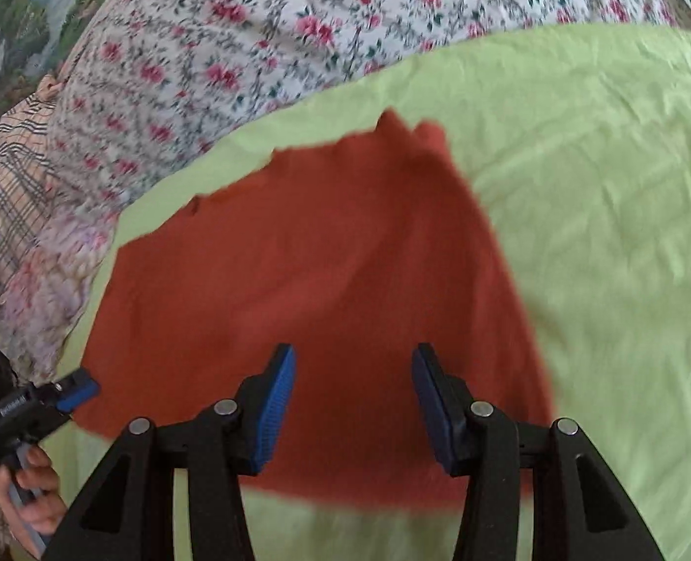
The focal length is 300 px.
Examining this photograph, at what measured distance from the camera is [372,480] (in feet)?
0.387

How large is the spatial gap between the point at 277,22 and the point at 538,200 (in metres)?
0.353

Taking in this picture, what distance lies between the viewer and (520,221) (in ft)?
0.519

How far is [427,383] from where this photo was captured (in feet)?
0.309

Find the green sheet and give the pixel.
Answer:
(626,244)

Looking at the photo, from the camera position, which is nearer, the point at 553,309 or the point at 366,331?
the point at 553,309

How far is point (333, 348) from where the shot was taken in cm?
16.2

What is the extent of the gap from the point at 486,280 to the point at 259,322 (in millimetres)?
141

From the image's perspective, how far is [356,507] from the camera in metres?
0.115

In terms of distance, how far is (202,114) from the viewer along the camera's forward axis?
0.369 metres

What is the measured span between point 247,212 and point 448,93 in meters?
0.233

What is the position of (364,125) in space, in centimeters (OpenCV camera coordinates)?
(1.9, -16.2, 28.6)

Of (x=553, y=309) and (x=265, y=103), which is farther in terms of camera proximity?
(x=265, y=103)

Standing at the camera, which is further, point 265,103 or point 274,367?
point 265,103

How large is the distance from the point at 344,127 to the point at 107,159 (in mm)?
486

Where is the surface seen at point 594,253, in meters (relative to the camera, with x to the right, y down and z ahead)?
(0.132, -0.014, 0.119)

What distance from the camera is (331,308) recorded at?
0.177 m

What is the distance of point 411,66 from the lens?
0.276 m
